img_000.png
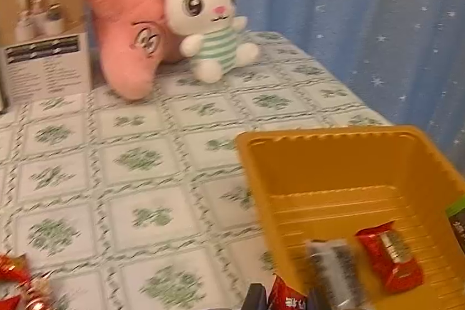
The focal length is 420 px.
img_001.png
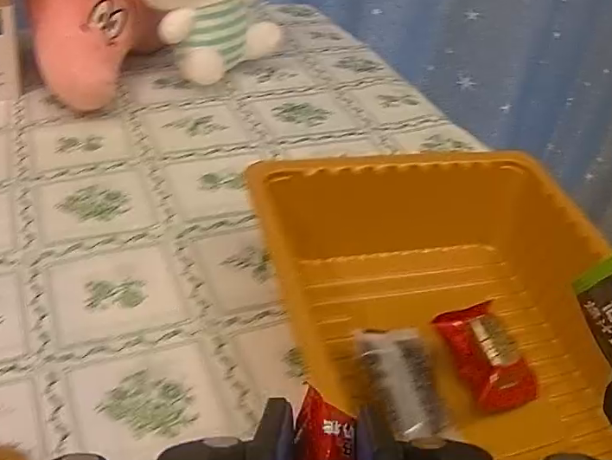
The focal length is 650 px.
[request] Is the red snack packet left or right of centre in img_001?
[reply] Right.
